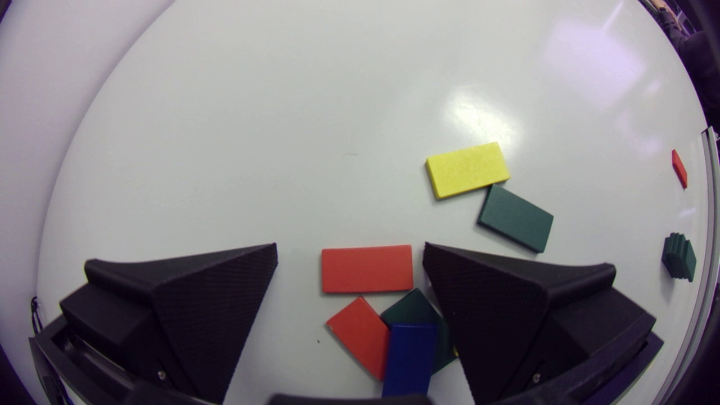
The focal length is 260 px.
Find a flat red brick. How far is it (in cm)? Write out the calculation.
Pixel: (367, 269)
Edges: (321, 272), (412, 267)
Apparent size = sqrt((412 - 321)**2 + (272 - 267)**2) = 91 px
Real size ~ 4.2 cm
Distance from the camera = focal length * real size / apparent size = 260 * 4.2 / 91 = 12.0 cm
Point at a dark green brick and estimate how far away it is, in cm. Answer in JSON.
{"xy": [416, 309], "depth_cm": 10.4}
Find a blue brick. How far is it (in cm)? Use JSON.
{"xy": [409, 358], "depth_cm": 9.1}
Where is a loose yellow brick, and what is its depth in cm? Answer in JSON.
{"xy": [467, 169], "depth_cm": 11.6}
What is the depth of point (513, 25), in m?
0.146
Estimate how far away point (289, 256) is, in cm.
12.3
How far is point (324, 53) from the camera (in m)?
0.157
